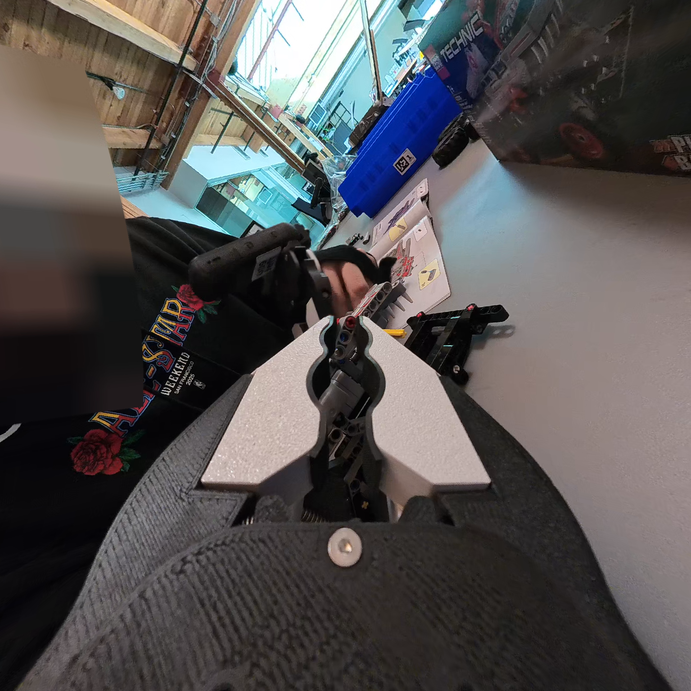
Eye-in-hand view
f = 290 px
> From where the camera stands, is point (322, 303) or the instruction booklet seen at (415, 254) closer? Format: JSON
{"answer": "point (322, 303)"}
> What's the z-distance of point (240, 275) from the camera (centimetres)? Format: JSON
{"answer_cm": 26.1}
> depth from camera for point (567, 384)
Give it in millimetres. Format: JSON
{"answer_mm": 133}
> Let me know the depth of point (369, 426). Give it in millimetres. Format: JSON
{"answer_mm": 79}
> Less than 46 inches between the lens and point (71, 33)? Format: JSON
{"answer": false}
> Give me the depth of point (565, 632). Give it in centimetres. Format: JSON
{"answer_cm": 4.1}
